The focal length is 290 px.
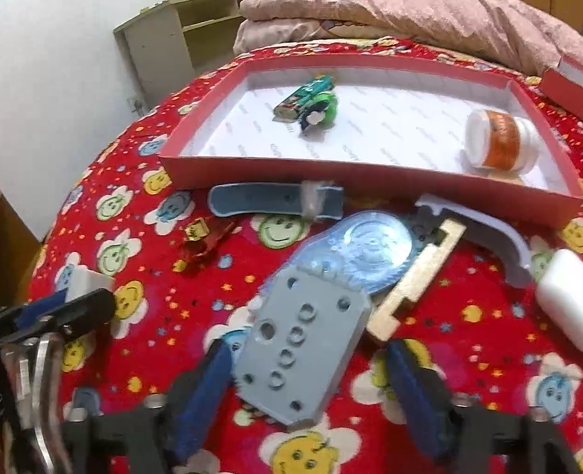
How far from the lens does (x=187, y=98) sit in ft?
1.093

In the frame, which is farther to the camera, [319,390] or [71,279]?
[71,279]

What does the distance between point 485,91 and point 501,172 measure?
0.458 feet

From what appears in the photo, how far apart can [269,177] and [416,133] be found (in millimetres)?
120

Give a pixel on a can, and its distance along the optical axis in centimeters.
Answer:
[302, 97], 23.1 centimeters

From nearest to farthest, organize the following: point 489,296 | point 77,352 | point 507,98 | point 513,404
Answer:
point 513,404
point 489,296
point 77,352
point 507,98

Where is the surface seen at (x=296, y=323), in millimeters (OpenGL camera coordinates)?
(2, -35, -112)

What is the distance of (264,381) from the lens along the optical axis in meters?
0.106

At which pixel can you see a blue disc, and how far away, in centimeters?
(373, 246), 13.3 centimeters

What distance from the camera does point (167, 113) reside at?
0.989 feet

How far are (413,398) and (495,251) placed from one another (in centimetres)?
10.0

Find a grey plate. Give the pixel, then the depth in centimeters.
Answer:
(302, 349), 10.8 centimeters

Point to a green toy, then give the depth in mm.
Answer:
(320, 111), 195 mm

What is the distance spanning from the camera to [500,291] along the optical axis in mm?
118

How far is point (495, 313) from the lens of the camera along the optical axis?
0.366 feet

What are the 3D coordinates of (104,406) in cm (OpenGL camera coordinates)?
(-10.8, -9.0, -11.6)

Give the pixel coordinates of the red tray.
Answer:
(403, 179)

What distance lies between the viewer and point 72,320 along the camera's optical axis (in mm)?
106

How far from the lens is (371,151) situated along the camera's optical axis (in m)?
0.187

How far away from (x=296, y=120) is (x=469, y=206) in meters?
0.150

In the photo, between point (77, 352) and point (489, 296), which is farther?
point (77, 352)

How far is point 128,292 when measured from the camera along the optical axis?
0.523 feet

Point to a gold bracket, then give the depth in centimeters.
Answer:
(420,277), 11.9 centimeters
